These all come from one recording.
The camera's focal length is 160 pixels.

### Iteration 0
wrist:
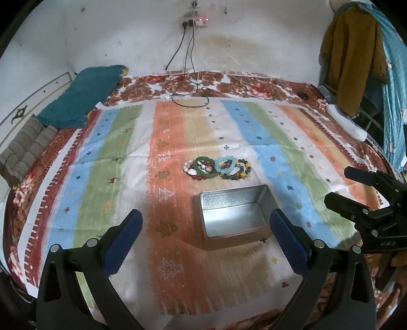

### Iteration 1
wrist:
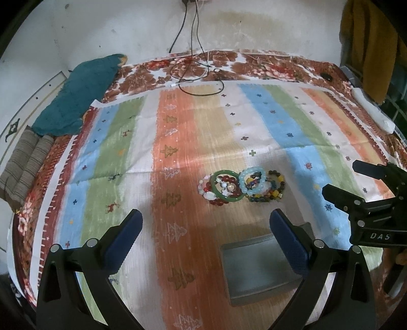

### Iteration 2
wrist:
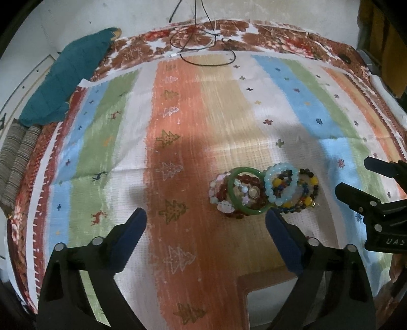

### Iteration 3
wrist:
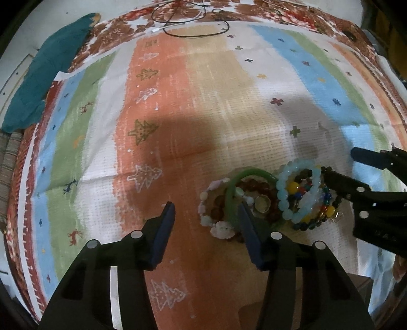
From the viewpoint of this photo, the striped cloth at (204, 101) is 21 centimeters away.
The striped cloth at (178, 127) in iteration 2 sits 29 centimeters from the camera.
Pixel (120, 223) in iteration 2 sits 21 centimeters from the camera.
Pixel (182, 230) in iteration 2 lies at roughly 20 centimeters from the camera.
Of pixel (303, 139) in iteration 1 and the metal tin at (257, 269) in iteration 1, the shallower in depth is the metal tin at (257, 269) in iteration 1.
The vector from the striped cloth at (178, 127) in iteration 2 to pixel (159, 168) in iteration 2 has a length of 9 centimeters.
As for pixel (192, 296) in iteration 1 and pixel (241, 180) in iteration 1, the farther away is pixel (241, 180) in iteration 1.
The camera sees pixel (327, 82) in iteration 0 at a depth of 93 centimeters.
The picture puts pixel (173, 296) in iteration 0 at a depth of 19 centimeters.
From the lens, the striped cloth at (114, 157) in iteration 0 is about 42 centimeters away.
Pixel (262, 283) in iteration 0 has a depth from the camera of 21 centimeters.
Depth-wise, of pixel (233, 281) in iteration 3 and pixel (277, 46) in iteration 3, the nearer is pixel (233, 281) in iteration 3.
